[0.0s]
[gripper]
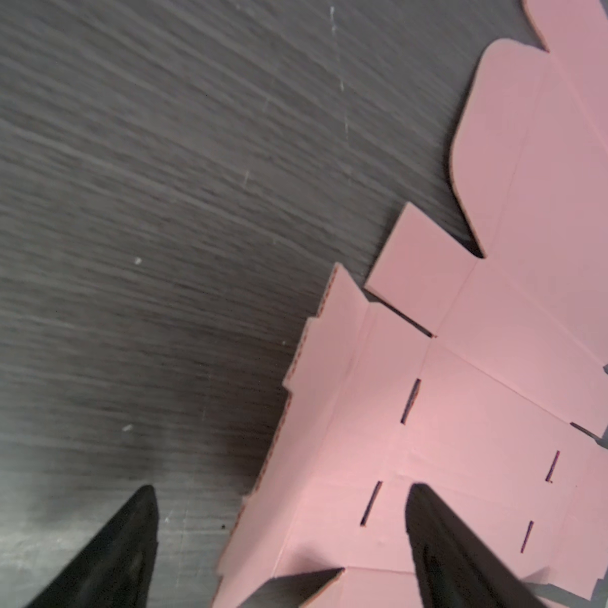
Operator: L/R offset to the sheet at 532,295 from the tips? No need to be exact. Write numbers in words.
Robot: right: one hundred thirty-one millimetres
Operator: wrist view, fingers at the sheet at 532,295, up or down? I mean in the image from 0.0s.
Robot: up
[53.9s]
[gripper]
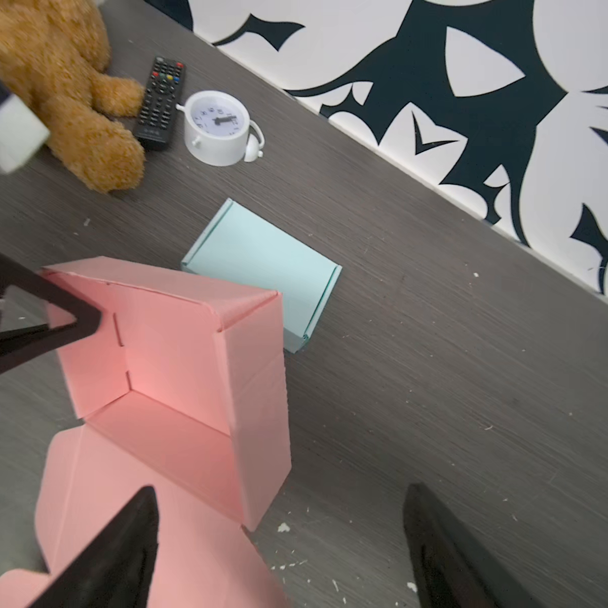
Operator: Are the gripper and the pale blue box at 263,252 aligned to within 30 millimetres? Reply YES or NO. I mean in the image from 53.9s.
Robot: NO
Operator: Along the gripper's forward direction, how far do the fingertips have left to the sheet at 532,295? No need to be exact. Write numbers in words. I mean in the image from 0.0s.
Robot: ninety-seven millimetres
